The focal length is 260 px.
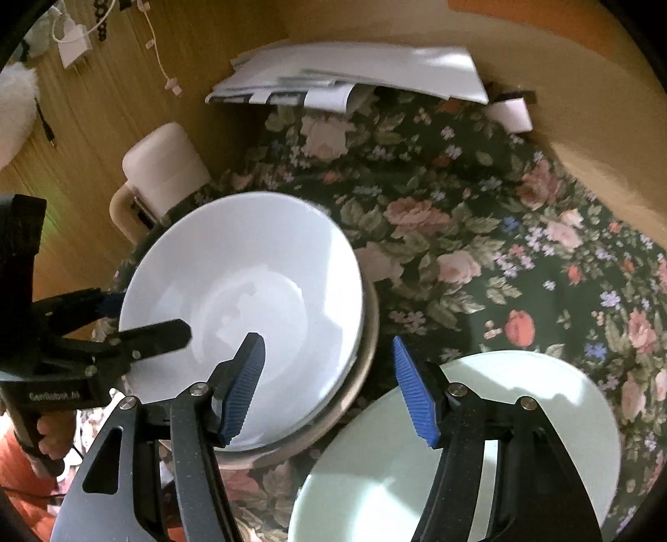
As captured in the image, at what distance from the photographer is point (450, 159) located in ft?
0.67

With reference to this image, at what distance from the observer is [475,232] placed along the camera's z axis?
19.7cm

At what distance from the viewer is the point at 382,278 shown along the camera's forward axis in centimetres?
19.6

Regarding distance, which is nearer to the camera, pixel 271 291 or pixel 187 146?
pixel 271 291

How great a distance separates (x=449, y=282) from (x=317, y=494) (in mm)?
165

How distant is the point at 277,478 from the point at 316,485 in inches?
1.72

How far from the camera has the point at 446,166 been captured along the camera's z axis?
0.718ft

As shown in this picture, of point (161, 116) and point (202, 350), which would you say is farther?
point (161, 116)

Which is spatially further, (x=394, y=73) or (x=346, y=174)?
(x=346, y=174)

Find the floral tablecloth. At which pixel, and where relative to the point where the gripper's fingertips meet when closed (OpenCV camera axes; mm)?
[480, 234], offset (133, -73, 66)

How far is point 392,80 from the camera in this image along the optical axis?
0.14 meters

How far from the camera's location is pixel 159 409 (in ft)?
0.21

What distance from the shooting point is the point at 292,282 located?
0.544ft

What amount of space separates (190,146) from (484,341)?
0.32 meters

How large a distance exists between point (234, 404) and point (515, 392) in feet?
0.44

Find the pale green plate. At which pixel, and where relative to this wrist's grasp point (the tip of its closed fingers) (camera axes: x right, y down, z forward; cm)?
[389, 464], offset (3.1, 5.9, -2.7)

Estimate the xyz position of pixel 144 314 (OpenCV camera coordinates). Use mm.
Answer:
(-120, 25, 137)

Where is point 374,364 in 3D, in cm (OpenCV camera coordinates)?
(3.0, 5.6, 15.6)

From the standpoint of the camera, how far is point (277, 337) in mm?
157
